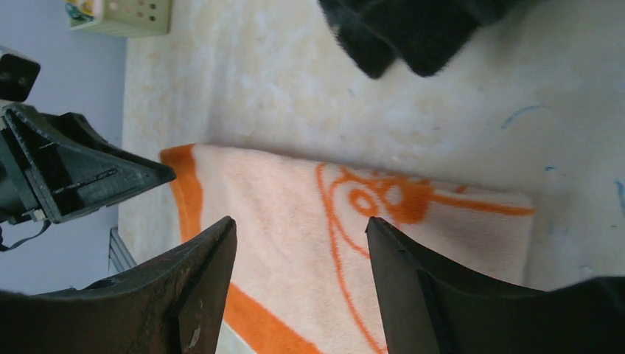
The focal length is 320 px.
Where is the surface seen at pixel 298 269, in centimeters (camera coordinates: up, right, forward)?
(-6.9, -1.1, 24.3)

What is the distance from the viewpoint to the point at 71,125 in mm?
301

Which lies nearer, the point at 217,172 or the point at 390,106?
the point at 390,106

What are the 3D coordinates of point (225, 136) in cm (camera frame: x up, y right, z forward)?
(4.5, -9.4, 34.1)

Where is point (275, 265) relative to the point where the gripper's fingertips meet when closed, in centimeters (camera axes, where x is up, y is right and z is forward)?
(-5.0, -2.7, 11.0)

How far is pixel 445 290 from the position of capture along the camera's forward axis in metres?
0.068

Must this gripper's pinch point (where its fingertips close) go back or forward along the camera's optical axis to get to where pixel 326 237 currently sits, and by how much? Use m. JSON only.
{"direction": "forward", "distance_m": 0.067}

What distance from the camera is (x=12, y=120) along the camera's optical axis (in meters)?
0.245

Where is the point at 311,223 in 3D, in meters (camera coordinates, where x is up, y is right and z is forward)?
(-0.031, -0.001, 0.224)

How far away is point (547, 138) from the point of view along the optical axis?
13.9 centimetres

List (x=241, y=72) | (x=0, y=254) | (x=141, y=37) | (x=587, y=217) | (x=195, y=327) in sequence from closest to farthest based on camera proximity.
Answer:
(x=195, y=327) → (x=587, y=217) → (x=241, y=72) → (x=141, y=37) → (x=0, y=254)

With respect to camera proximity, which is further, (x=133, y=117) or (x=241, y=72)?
(x=133, y=117)

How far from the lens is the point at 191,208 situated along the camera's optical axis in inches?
13.70

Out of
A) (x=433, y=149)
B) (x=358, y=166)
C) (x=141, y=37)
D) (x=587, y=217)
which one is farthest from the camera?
(x=141, y=37)

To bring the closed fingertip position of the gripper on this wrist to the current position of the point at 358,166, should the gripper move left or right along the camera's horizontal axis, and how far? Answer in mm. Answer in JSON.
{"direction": "right", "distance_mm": 35}

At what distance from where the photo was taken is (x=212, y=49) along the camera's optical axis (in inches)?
14.10

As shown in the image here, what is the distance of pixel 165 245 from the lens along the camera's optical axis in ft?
1.582

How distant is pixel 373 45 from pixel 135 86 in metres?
0.529

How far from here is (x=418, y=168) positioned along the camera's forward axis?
18.4 centimetres

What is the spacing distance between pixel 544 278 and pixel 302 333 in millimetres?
162

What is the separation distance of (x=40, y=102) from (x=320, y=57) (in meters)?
0.625

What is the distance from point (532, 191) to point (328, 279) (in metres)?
0.134

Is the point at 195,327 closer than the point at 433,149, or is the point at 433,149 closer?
the point at 195,327

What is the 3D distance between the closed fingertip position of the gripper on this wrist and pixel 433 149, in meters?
0.085

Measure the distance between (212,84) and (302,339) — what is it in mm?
279

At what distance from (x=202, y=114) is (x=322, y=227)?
0.789 feet

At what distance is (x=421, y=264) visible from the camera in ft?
0.292
